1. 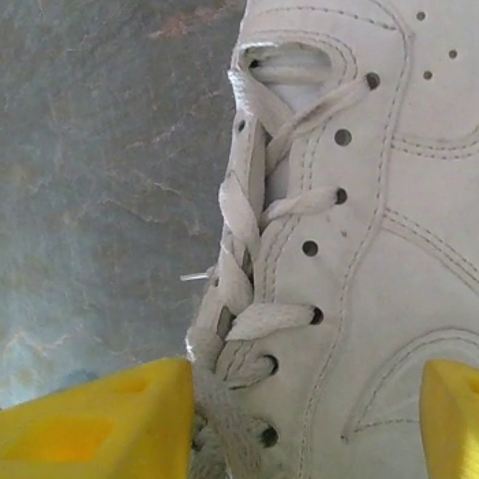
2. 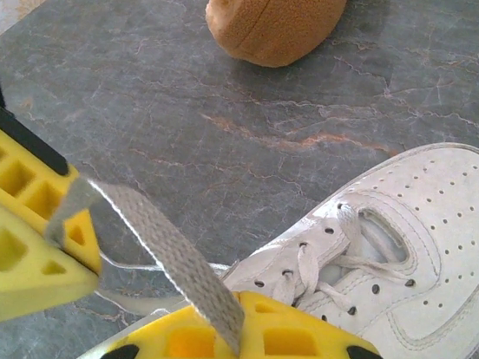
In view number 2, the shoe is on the right.
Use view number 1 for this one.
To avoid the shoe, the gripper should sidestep left.
